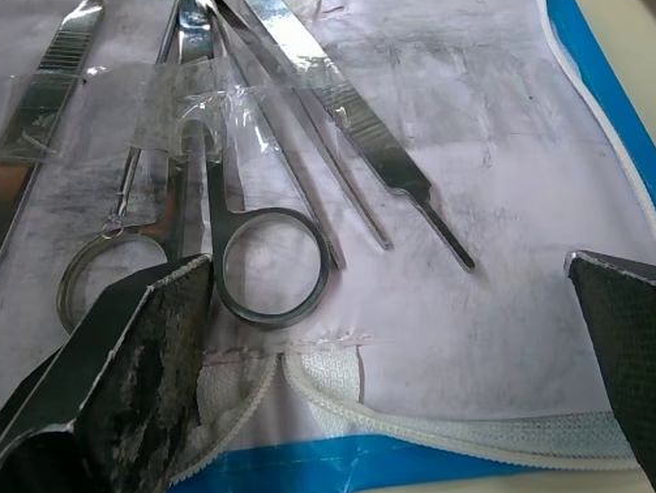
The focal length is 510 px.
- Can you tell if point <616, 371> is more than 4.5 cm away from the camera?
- Yes.
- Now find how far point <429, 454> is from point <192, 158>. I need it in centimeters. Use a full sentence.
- A straight line from point <192, 158> to point <429, 454> would be 7 cm long.
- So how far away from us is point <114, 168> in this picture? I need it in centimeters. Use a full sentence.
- Looking through the camera, point <114, 168> is about 11 cm away.
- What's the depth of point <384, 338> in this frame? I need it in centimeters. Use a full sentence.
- From where the picture was taken, point <384, 338> is about 9 cm away.
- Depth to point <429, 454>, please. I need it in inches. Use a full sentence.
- Looking through the camera, point <429, 454> is about 3 in away.
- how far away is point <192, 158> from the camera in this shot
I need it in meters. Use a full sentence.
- In this image, the depth of point <192, 158> is roughly 0.11 m.
